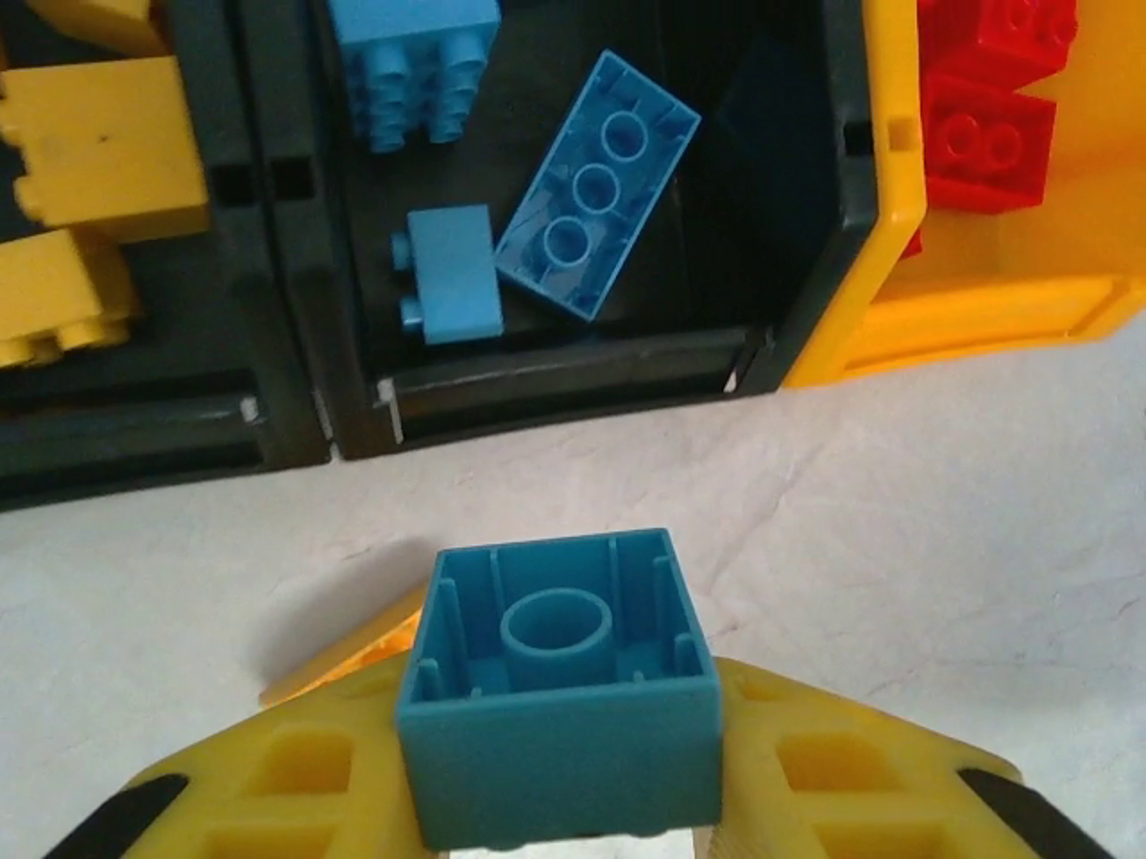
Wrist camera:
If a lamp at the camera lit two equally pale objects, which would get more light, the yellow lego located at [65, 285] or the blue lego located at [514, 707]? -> The blue lego
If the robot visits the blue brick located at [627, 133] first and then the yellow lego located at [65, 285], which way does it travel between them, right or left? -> Left
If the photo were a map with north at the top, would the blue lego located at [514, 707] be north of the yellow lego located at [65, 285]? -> No
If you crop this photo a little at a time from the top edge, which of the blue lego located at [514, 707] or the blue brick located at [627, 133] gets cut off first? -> The blue brick
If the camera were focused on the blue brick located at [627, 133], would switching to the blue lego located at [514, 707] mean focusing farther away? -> No
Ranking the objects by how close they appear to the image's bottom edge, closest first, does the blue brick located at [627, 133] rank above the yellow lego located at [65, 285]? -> No
